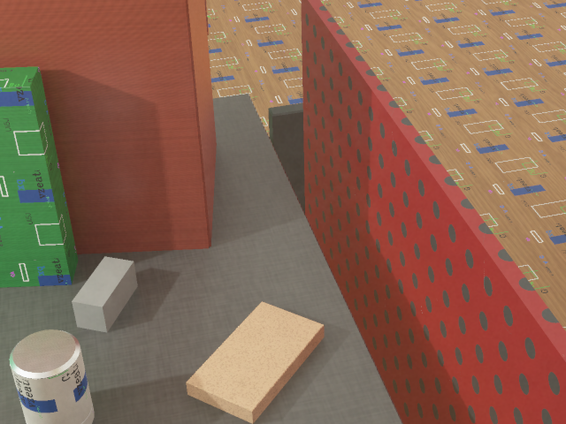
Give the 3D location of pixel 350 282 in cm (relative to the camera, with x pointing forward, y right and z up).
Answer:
(159.2, 11.7, -12.2)

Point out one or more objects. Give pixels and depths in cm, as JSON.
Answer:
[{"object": "block", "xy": [104, 294], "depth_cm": 115.3}]

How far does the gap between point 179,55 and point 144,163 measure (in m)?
0.165

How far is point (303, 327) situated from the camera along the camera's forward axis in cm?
112.3

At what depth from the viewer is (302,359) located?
43.15 inches

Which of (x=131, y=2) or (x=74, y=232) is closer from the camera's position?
(x=131, y=2)

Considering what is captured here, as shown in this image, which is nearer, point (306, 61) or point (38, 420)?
point (38, 420)

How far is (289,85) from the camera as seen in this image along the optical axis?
3517mm

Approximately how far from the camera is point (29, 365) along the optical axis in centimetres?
95.7

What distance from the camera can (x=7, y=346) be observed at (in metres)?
1.142

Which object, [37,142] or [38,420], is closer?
[38,420]

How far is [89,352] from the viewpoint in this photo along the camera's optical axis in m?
1.130

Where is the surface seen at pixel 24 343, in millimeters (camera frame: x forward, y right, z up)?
(985, -277, -141)

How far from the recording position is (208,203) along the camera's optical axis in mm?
1279

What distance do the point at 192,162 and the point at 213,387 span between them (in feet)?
1.037

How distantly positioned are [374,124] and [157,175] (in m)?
0.316

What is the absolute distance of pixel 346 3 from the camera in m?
4.163
